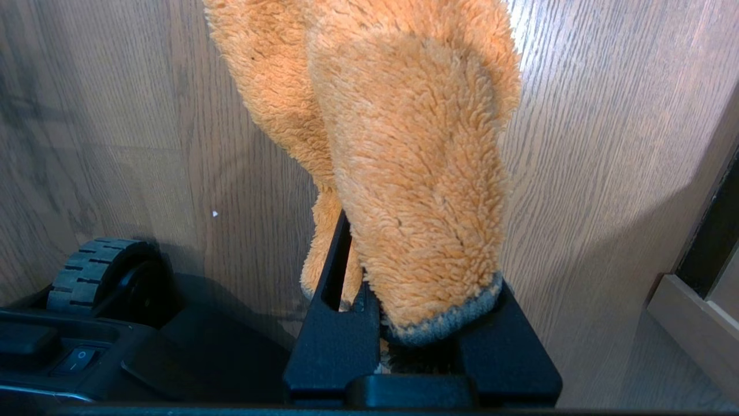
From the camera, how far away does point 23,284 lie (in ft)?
1.79

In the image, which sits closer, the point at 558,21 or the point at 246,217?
the point at 558,21

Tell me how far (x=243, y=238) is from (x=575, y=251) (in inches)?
15.75

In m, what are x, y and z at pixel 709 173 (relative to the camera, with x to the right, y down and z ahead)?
(0.334, -0.038, 0.364)

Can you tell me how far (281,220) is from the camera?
0.46m

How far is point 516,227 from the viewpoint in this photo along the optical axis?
0.42 metres

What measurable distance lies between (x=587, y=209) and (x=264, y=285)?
0.40 metres

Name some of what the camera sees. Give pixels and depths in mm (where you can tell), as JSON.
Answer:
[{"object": "cloth", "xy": [415, 174]}, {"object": "wood floor", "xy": [116, 116], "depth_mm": 420}]

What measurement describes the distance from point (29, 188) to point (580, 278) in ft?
2.27

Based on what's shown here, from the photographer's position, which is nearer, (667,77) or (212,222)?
(667,77)

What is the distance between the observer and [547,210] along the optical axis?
40.9 centimetres

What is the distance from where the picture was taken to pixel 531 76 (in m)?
0.35

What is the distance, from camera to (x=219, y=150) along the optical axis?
1.407ft

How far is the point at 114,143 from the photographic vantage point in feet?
1.43

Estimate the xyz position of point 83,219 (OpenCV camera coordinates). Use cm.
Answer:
(-37.6, 1.1, 48.7)

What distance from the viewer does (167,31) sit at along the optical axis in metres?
0.38

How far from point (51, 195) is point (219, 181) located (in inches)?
9.04
